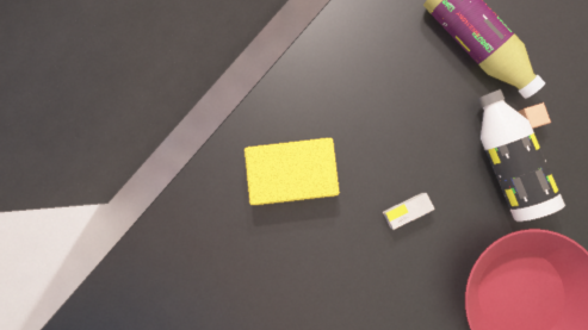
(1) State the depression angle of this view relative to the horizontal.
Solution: 87 degrees
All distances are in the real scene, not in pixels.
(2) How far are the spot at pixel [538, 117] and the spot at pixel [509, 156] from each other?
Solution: 79mm
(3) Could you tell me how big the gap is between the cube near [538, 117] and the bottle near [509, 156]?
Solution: 6mm
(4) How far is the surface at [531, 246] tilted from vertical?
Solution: 37 degrees
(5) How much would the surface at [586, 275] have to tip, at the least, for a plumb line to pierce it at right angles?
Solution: 57 degrees
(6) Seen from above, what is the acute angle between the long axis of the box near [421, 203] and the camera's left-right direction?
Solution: 25 degrees
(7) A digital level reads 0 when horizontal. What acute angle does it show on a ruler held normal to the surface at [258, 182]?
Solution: 90 degrees
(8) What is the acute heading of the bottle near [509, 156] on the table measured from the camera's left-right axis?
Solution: 69 degrees
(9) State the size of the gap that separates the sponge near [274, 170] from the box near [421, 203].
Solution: 65mm
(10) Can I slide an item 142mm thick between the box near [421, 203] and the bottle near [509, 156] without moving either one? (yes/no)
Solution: No
